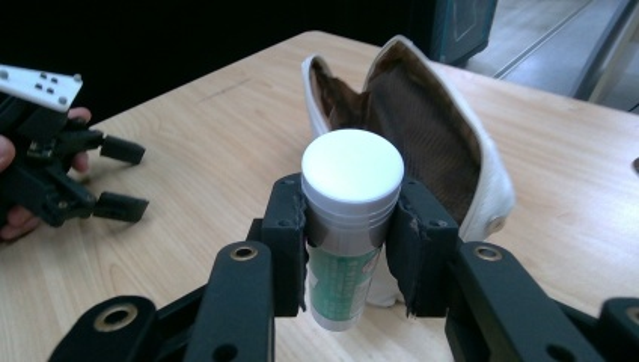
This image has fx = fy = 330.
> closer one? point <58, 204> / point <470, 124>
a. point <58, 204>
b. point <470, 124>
b.
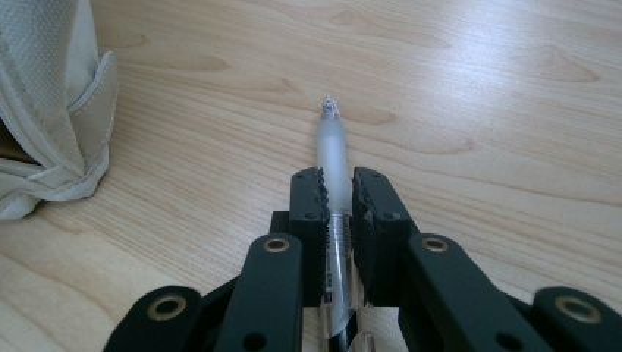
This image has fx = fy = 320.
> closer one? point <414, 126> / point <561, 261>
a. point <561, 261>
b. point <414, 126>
a.
